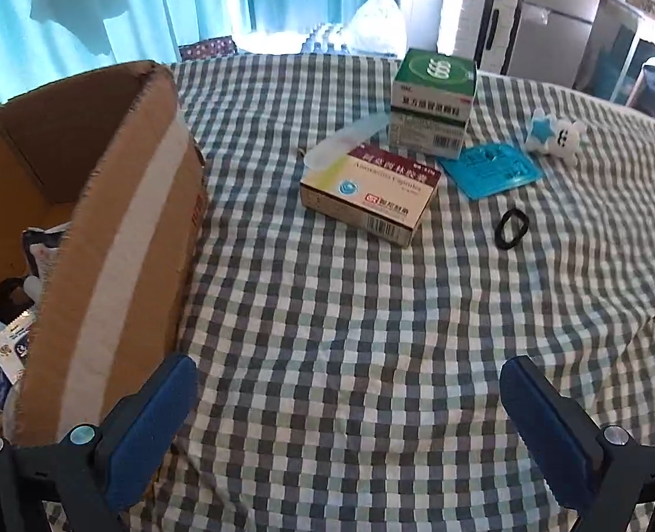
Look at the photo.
direct distance the cardboard box at column 123, row 225–pixel column 196, row 227 (cm)	13
pixel column 593, row 234 depth estimate (cm)	29
depth diff pixel column 254, row 348 - the cardboard box at column 123, row 225 (cm)	8
lens-to-pixel column 196, row 227 distance (cm)	31
greater camera distance (pixel column 510, row 342, pixel column 391, row 137)	pixel column 391, row 137
pixel column 410, row 282 camera range (cm)	29
